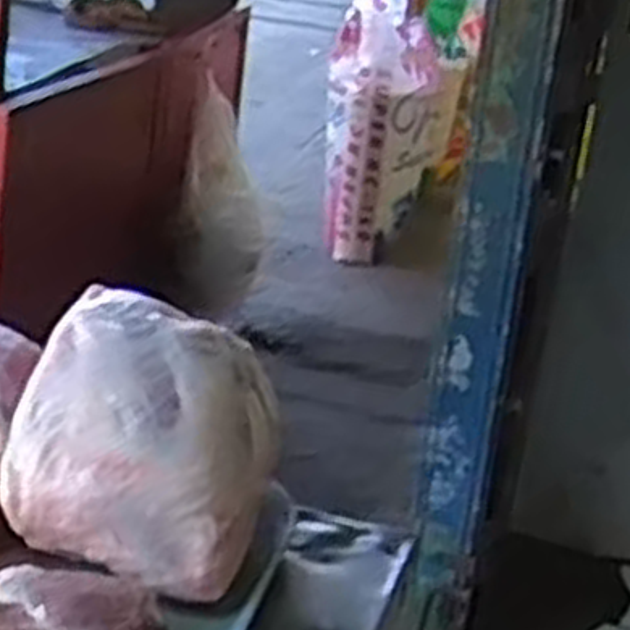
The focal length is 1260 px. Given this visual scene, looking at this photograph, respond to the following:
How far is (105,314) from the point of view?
34.82 inches

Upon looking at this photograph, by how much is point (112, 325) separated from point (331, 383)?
62.61 inches

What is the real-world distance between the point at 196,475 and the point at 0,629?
0.149m

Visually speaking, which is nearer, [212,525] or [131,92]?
[212,525]

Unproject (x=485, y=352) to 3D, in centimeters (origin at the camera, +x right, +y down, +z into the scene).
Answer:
(21.8, 4.8, 162.5)

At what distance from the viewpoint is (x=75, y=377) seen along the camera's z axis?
84.5 cm

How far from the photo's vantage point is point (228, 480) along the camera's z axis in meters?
0.839

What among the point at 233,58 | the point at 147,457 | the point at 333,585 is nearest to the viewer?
the point at 147,457

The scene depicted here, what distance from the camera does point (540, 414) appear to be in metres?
2.078

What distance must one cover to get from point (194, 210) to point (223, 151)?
117 millimetres

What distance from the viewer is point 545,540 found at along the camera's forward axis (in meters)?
2.075

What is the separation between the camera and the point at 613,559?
211.3 centimetres

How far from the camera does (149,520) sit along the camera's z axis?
0.813 m

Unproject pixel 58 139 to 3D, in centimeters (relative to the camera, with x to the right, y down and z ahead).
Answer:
(-42.5, -29.0, 205.6)

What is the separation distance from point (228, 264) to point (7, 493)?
4.507 feet

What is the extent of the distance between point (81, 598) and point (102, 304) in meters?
0.224

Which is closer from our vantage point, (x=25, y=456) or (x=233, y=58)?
(x=25, y=456)

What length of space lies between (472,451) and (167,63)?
872 millimetres

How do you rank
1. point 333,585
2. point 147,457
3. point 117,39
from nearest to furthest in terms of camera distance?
point 147,457
point 333,585
point 117,39

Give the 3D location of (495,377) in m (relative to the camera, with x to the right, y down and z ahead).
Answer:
(0.233, 0.079, 1.643)

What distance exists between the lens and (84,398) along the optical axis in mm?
836

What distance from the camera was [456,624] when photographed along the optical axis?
1.866 m
